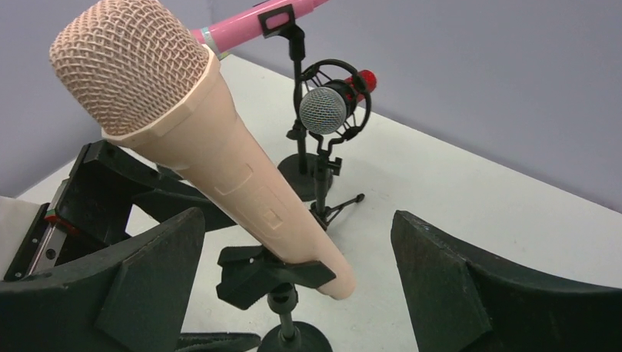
(1) Compared to point [61, 187], how much farther from the lens is point [380, 68]? Use cm. No need to be exact. Number only.
Solution: 52
(2) Measure point [38, 269] to point [469, 117], straight line. Use cm. No need to be exact. Number only.
Solution: 71
(3) Checking: how far is point [77, 232] from my camera right now? Use cm. No need to be exact. Number only.
Solution: 20
(4) Looking at this photo, what's the depth of point [40, 145]? Use cm. No need to be exact. Number only.
Solution: 68
(5) Would you say point [38, 269] sits under 10 cm away from the camera?
Solution: no
